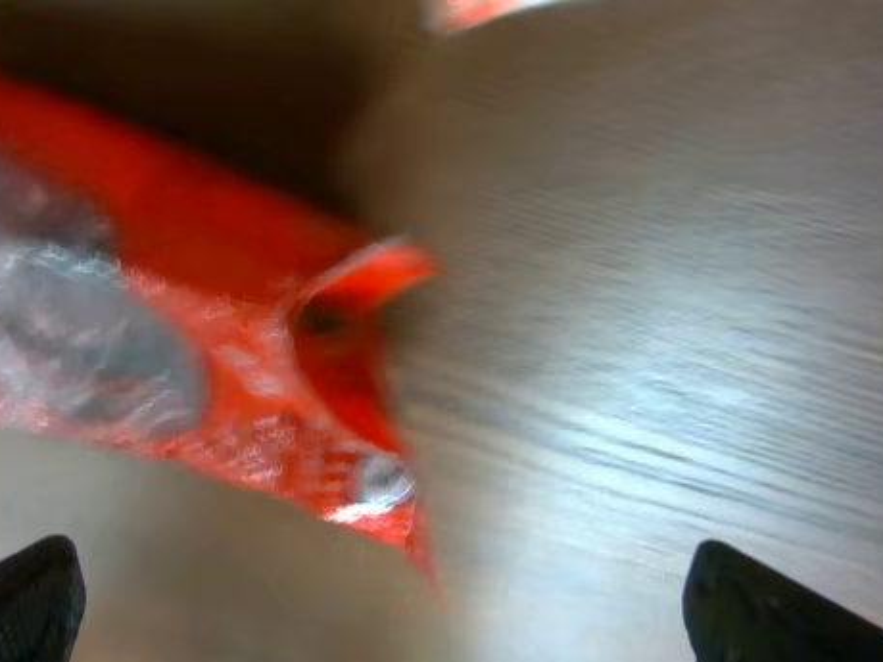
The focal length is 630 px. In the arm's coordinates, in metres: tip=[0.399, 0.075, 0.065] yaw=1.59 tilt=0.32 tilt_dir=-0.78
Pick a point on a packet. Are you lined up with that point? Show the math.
Packet: pixel (137, 329)
Going straight down, the gripper lands at: (451, 308)
Offset right in the picture ≈ -0.057 m
Offset up in the picture ≈ 0.013 m, ignoring height (the point only appears below the landing spot because of the viewpoint)
Picture right, in the arm's axes = (cos(yaw), sin(yaw)) = (cos(1.59), sin(1.59)) = (-0.019, 1.000)
Picture up, in the arm's axes = (-sin(yaw), cos(yaw)) = (-1.000, -0.019)
Move = offset right * picture right + offset up * picture up = -0.057 * (-0.019, 1.000) + 0.013 * (-1.000, -0.019) = (-0.012, -0.057) m
Goal = tip + move = (0.399, 0.075) + (-0.012, -0.057) = (0.387, 0.018) m
Distance to move = sqrt((-0.012)^2 + (-0.057)^2) = 0.058 m
Lined up (within 0.02 m)? 0.058 >= 0.02, so no
